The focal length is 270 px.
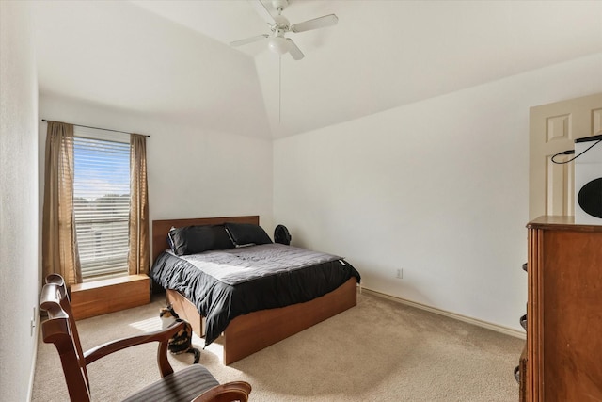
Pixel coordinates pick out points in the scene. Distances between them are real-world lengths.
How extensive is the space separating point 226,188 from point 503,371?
4.05 metres

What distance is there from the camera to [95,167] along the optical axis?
329 cm

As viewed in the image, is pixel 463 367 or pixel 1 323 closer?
pixel 1 323

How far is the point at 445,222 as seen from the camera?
9.96ft

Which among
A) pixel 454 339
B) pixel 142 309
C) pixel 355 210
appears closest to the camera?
pixel 454 339

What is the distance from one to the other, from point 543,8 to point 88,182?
4.78 m

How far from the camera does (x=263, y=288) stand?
2365 mm

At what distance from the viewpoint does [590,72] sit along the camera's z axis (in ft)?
7.29

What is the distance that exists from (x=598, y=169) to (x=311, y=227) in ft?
11.9

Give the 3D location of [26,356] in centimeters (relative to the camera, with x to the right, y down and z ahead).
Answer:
(-163, 92, 159)

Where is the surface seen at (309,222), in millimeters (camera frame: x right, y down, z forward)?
(152, 367, 4531)

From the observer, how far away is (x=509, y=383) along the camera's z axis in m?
1.88

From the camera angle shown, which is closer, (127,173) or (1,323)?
(1,323)

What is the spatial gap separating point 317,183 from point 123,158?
276cm

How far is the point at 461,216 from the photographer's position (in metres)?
2.91

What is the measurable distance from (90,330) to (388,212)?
140 inches

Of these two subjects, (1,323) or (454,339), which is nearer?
(1,323)

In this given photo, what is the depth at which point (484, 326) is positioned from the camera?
2.74m

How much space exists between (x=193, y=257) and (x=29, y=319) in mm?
1535

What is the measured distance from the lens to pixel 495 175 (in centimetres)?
269

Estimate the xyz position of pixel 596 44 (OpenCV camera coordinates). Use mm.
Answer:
(2373, -1253, 2143)

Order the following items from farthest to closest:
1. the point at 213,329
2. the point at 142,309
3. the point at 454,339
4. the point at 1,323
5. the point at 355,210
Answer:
1. the point at 355,210
2. the point at 142,309
3. the point at 454,339
4. the point at 213,329
5. the point at 1,323

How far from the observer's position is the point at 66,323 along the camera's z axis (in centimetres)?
81
